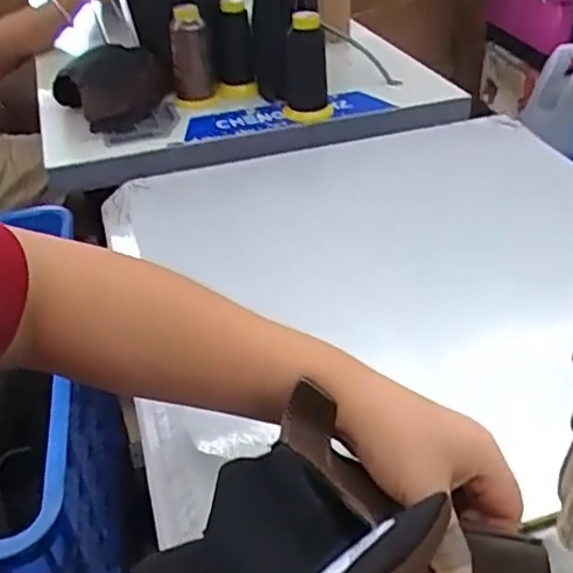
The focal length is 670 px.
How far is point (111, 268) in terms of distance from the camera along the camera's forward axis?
0.394m

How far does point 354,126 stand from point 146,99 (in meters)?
0.257

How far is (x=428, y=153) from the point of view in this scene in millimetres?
802

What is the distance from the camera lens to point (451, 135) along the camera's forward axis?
0.794 m

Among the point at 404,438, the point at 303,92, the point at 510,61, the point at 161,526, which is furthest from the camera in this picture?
the point at 510,61

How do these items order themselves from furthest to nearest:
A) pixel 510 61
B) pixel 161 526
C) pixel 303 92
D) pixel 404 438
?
pixel 510 61
pixel 303 92
pixel 161 526
pixel 404 438

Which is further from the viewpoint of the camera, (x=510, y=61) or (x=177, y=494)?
(x=510, y=61)

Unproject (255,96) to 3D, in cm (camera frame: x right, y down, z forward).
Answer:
(-3.9, -24.1, 84.2)

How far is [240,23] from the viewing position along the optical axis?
2.633 feet

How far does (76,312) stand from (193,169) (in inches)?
15.97

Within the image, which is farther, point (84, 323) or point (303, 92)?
point (303, 92)

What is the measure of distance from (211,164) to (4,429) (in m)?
0.423

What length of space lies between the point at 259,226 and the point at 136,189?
0.199 m

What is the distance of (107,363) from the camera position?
0.393 m

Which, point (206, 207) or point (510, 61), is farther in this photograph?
point (510, 61)

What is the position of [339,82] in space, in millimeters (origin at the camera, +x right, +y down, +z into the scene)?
(71, -274, 892)

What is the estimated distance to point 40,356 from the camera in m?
0.389

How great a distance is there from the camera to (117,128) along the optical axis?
803 millimetres

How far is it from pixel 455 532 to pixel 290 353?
0.130 meters

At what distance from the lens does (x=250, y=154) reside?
780mm

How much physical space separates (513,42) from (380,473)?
1484 millimetres

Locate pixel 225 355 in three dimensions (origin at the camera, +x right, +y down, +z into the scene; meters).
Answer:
(-0.036, 0.040, 0.389)

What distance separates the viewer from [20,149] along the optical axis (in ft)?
3.676
